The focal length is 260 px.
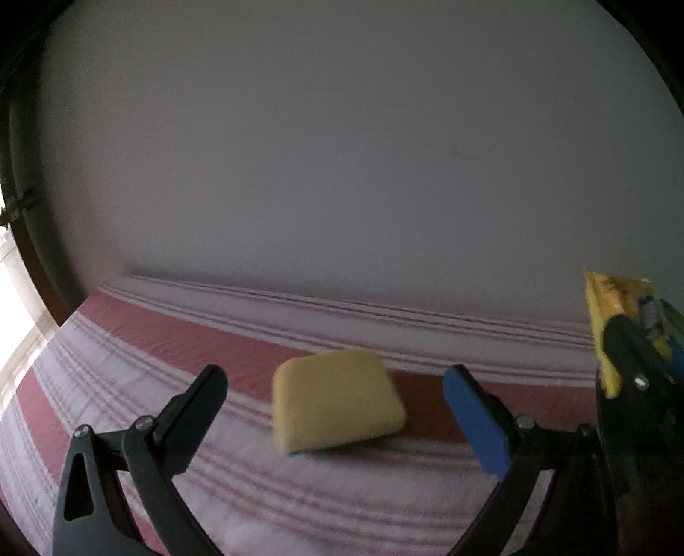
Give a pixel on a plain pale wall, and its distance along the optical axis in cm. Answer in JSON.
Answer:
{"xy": [342, 171], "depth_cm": 22.9}

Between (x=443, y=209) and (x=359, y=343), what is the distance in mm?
150

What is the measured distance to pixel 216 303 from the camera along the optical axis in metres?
0.285

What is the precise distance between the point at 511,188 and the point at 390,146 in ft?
0.400

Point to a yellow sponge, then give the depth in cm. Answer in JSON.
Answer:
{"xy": [338, 400], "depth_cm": 14.2}

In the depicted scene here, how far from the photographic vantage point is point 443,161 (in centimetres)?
19.9

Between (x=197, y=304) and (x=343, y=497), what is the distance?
263mm

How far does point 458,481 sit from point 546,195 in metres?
0.258

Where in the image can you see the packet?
[618, 295]

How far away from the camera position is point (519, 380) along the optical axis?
17.9 centimetres

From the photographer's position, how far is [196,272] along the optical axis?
34.9 centimetres

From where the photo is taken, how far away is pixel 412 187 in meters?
0.220

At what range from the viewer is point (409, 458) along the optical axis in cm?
14.3

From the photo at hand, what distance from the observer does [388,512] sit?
114 millimetres

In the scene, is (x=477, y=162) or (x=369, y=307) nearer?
(x=477, y=162)

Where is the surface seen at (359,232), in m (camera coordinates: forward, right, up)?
(0.260, 0.023, 0.061)

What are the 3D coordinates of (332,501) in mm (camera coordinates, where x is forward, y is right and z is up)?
(122, -2, -128)

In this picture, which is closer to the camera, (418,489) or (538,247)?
(418,489)

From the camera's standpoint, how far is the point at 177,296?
11.85 inches

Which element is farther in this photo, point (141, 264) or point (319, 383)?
point (141, 264)
